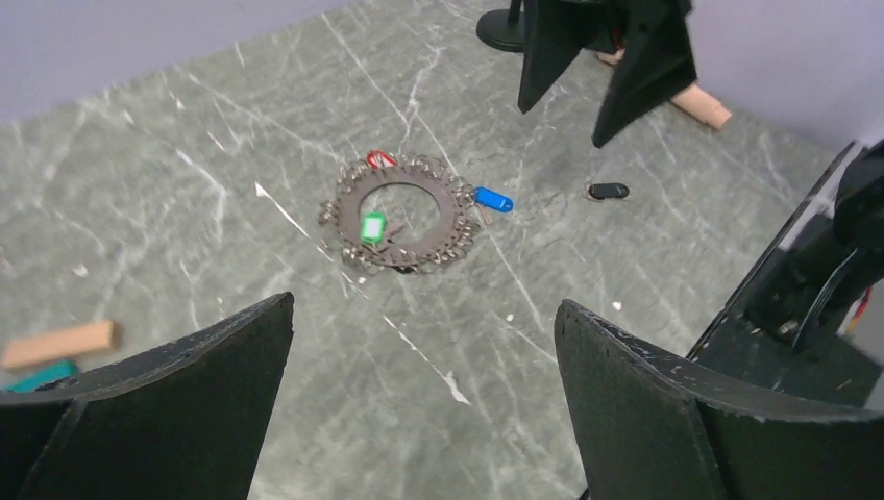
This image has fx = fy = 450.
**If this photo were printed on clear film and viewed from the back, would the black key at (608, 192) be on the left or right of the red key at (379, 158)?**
left

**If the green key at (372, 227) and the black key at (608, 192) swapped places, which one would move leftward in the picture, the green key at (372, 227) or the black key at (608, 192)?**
the black key

